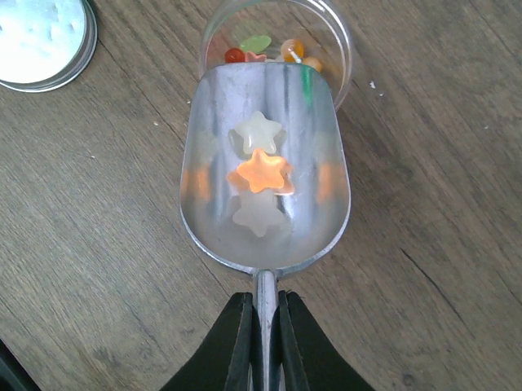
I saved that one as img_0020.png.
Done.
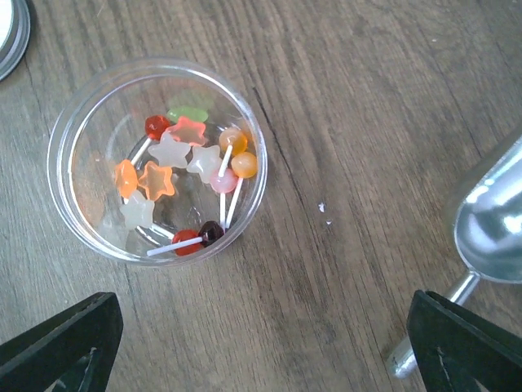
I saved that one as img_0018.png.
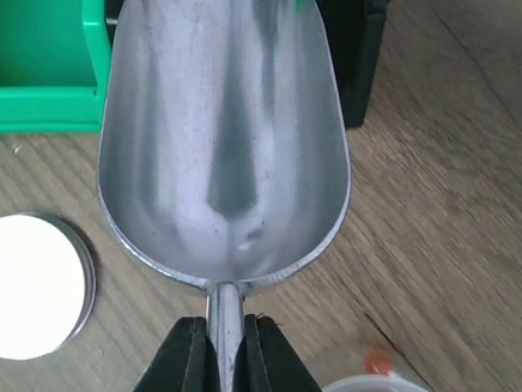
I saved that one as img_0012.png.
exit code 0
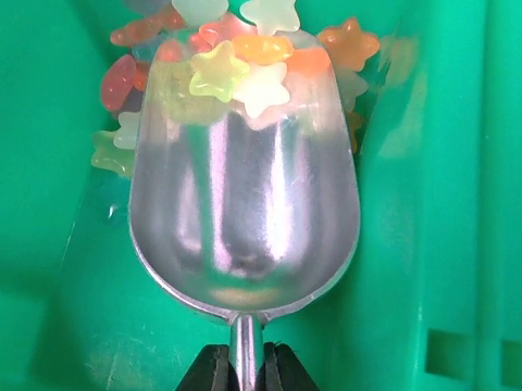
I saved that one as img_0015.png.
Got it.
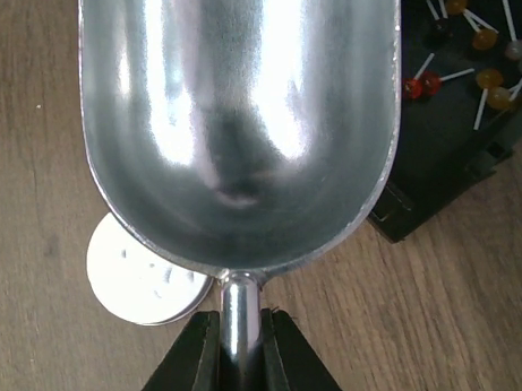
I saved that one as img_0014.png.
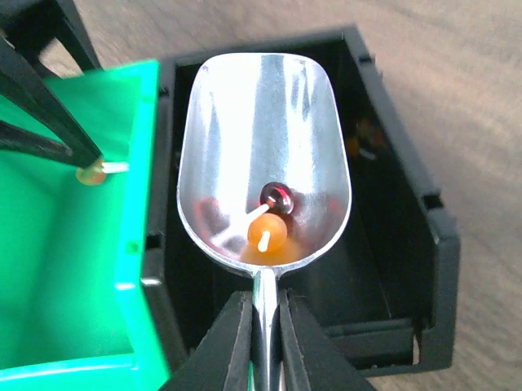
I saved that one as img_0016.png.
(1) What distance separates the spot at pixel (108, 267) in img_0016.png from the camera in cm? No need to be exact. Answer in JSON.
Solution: {"estimate_cm": 21}
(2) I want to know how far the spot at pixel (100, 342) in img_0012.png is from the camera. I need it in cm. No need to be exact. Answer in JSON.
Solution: {"estimate_cm": 27}
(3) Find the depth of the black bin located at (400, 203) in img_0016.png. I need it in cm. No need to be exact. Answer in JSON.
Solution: {"estimate_cm": 14}
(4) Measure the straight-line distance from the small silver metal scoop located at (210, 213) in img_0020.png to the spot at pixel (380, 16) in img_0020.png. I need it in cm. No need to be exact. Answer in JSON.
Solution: {"estimate_cm": 22}
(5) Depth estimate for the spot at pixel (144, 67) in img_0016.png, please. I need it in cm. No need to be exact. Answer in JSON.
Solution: {"estimate_cm": 19}
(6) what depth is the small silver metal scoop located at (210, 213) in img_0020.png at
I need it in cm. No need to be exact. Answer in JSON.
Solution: {"estimate_cm": 11}
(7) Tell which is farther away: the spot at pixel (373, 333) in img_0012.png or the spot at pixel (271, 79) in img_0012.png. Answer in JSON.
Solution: {"estimate": "spot at pixel (373, 333) in img_0012.png"}
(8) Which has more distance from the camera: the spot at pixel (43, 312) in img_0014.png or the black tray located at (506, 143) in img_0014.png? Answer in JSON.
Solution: {"estimate": "spot at pixel (43, 312) in img_0014.png"}
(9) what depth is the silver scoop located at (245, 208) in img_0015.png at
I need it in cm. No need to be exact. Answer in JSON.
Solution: {"estimate_cm": 11}
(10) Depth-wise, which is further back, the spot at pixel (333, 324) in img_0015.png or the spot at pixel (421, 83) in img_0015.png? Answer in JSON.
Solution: {"estimate": "spot at pixel (333, 324) in img_0015.png"}
